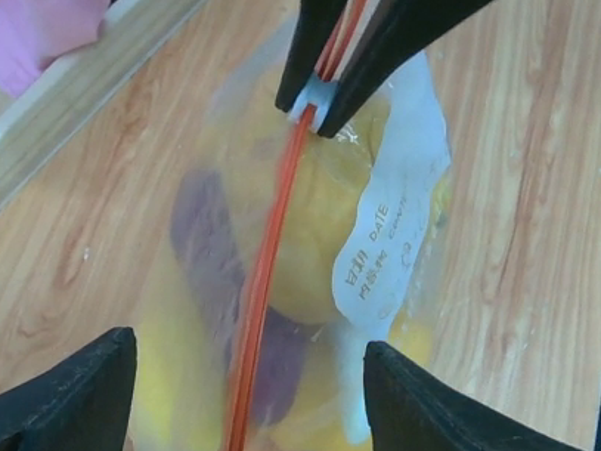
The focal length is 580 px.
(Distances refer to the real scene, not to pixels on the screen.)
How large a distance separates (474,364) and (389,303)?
185 mm

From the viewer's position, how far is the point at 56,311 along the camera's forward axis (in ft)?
1.278

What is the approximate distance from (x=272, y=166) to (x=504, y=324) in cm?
24.5

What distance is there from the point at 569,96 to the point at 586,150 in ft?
0.149

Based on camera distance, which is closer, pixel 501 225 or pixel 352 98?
pixel 352 98

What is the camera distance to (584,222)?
39.9 cm

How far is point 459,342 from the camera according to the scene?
0.366 metres

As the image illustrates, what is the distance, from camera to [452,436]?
0.276 feet

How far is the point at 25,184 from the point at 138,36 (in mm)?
147

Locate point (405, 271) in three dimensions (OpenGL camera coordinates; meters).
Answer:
(0.037, -0.016, -0.207)

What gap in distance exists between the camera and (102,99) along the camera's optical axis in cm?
46.4

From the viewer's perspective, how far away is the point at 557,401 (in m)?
0.348

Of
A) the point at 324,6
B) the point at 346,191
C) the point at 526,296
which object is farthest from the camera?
the point at 526,296

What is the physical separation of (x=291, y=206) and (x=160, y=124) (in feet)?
1.005

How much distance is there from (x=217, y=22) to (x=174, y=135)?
4.50 inches

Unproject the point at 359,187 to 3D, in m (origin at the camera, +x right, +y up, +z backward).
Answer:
(0.018, 0.012, -0.187)

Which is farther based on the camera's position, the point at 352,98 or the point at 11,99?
the point at 11,99

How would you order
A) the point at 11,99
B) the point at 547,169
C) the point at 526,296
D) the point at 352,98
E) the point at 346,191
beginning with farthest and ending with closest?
the point at 11,99 → the point at 547,169 → the point at 526,296 → the point at 346,191 → the point at 352,98

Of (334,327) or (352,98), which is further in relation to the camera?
(334,327)

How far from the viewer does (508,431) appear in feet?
0.287

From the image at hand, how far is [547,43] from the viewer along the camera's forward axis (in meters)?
0.465

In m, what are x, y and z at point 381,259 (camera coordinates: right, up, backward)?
(0.027, -0.012, -0.196)

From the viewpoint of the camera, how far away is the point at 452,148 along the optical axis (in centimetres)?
42.9
